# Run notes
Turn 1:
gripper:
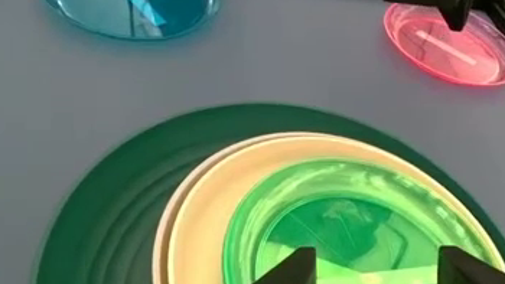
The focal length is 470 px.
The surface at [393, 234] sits 10.4 inches from the camera.
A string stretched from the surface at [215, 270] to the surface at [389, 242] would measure 4.1 inches.
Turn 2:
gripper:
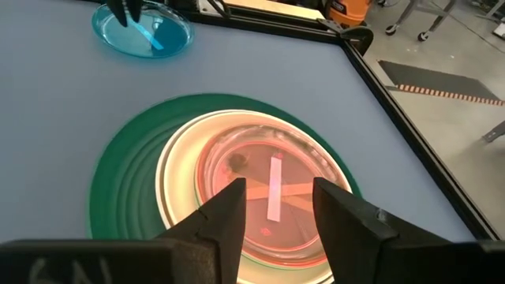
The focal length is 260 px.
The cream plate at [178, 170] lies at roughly 8.7 inches from the camera.
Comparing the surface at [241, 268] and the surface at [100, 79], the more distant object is the surface at [100, 79].
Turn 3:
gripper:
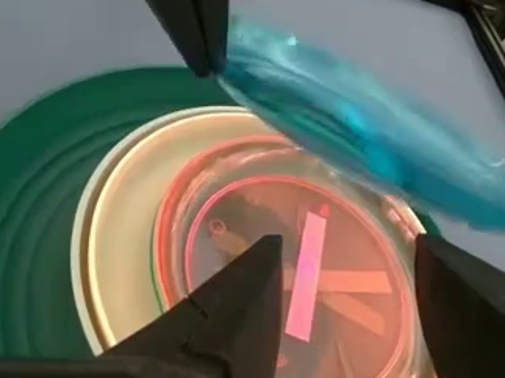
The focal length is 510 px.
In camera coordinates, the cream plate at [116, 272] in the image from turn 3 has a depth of 8.0 inches.
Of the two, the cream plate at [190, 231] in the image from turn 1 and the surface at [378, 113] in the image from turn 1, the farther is the surface at [378, 113] in the image from turn 1.
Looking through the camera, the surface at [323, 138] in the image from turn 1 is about 11.5 inches away.
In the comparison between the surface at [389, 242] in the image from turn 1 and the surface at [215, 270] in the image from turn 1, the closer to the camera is the surface at [215, 270] in the image from turn 1.
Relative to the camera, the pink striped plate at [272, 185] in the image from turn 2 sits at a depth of 10.0 inches.
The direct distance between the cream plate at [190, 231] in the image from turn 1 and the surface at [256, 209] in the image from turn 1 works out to 1.5 inches.
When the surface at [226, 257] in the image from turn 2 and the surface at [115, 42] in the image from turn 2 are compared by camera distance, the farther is the surface at [115, 42] in the image from turn 2.
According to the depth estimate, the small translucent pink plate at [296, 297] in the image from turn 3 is 9.6 inches from the camera.
